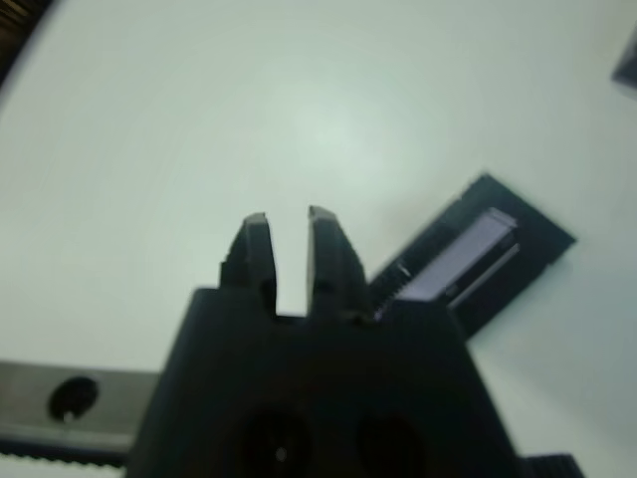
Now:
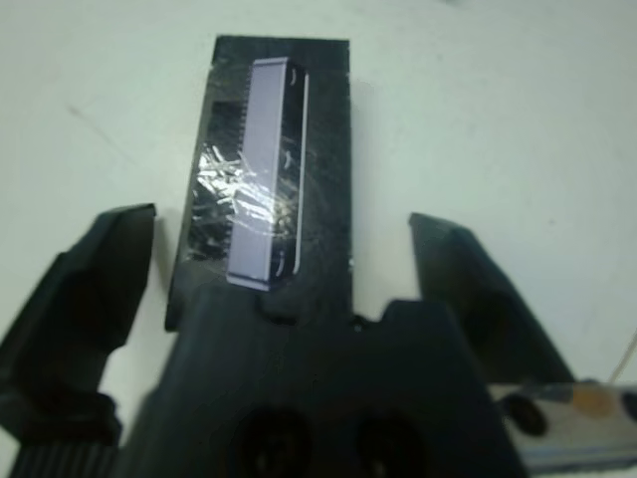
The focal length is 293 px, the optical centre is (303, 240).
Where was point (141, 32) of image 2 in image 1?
[371, 167]
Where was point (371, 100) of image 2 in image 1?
[593, 244]
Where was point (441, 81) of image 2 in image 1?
out of view
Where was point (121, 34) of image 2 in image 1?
[355, 169]
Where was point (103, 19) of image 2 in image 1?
[337, 153]
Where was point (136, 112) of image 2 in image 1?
[377, 244]
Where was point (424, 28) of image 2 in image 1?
out of view
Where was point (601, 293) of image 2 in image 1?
out of view
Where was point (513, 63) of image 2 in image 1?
out of view
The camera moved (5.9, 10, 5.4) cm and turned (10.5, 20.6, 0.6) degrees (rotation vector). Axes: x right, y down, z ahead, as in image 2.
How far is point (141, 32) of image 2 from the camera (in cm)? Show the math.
Match in image 1: (371, 167)
Lens distortion: small
With the camera's turn undone = (371, 167) rotated by (-10.5, -20.6, -0.6) degrees = (263, 223)
Parallax in y = 223 − 32 = 191 px
Pixels from centre = 223 − 240 = -17 px
Depth = (focal length × move down − pixels from centre × move ahead) / parallax = (293 × 10 − (-17) × 5.4) / 191 = (2930 − (-91.8)) / 191 = 3021.8 / 191 = 15.8 cm
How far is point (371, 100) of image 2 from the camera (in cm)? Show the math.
Match in image 1: (593, 244)
Lens distortion: small
With the camera's turn undone = (593, 244) rotated by (-10.5, -20.6, -0.6) degrees = (437, 290)
Parallax in y = 290 − 100 = 190 px
Pixels from centre = 290 − 240 = 50 px
Depth = (focal length × move down − pixels from centre × move ahead) / parallax = (293 × 10 − 50 × 5.4) / 190 = (2930 − 270) / 190 = 2660 / 190 = 14.0 cm
